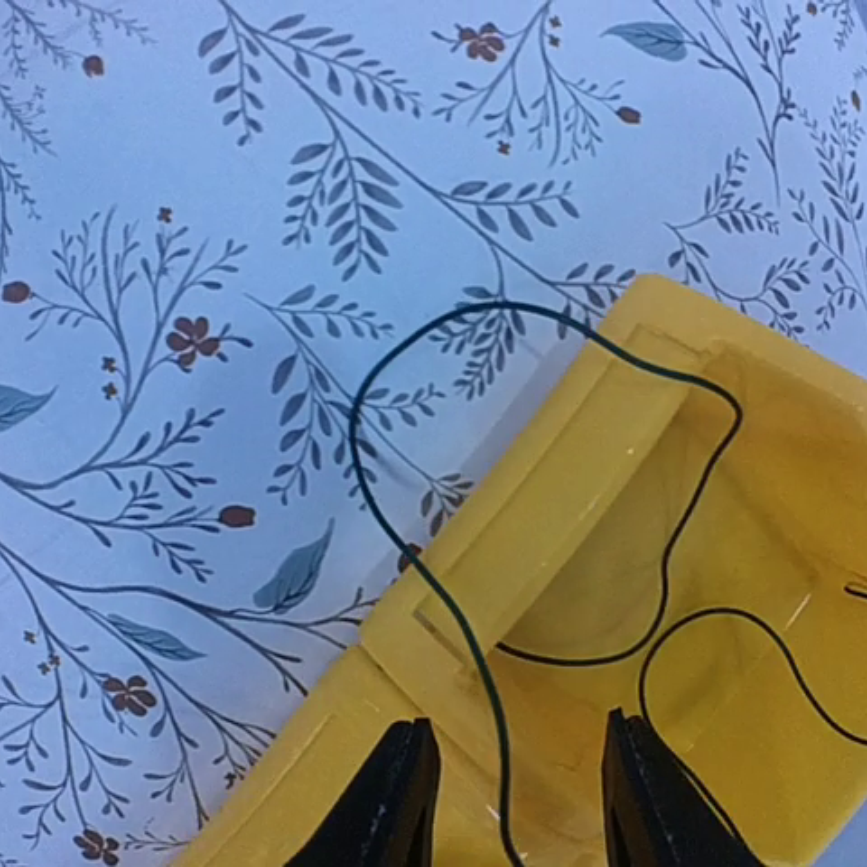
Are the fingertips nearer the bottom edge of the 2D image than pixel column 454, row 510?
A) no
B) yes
B
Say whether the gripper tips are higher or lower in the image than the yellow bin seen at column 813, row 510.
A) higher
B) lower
B
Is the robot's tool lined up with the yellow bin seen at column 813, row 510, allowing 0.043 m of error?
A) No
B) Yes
A
